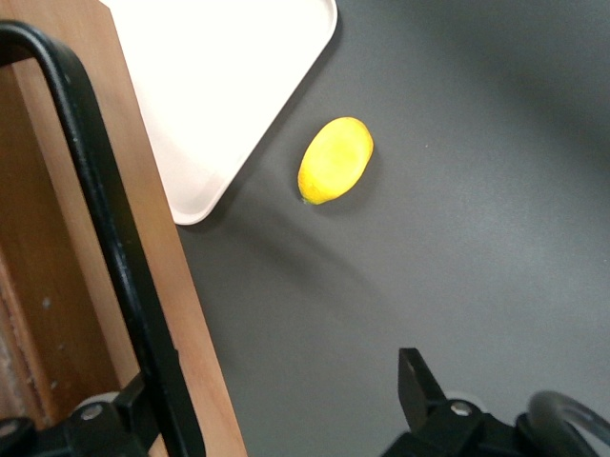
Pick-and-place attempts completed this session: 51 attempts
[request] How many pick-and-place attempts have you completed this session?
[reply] I have completed 51 attempts this session.
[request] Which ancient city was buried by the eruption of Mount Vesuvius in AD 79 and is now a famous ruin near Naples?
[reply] Pompeii
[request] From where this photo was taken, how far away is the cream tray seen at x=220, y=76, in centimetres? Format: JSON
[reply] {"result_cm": 35.7}
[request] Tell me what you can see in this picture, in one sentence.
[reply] A yellow lemon lies on a grey surface near a pale tray, with a wooden piece with a black handle on the left and black gripper parts along the bottom edge.
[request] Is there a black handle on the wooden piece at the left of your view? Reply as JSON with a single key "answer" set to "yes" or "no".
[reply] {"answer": "yes"}
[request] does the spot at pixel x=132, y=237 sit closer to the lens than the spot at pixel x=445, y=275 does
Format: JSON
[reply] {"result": true}
